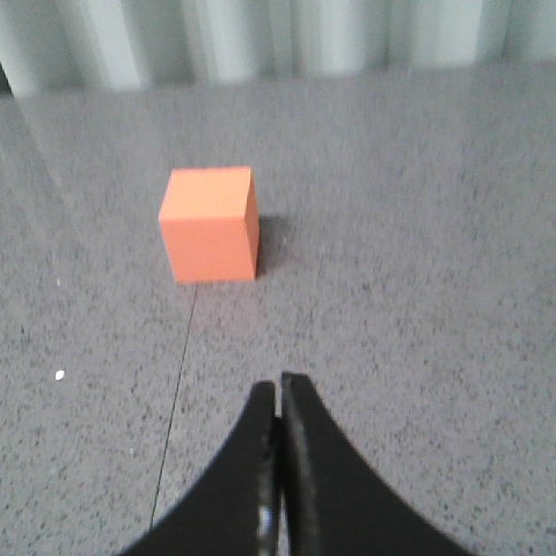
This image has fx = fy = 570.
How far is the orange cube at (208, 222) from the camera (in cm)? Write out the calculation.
True size: about 8.4 cm
Opposite edges: (206, 168), (211, 280)
Size in the image = sqrt((211 - 206)^2 + (280 - 168)^2) = 112 px
Distance from the camera = focal length * true size / size in the image = 570 * 8.4 / 112 = 42.8 cm
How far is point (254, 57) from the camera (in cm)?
68.3
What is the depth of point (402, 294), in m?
0.400
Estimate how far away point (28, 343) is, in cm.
39.6
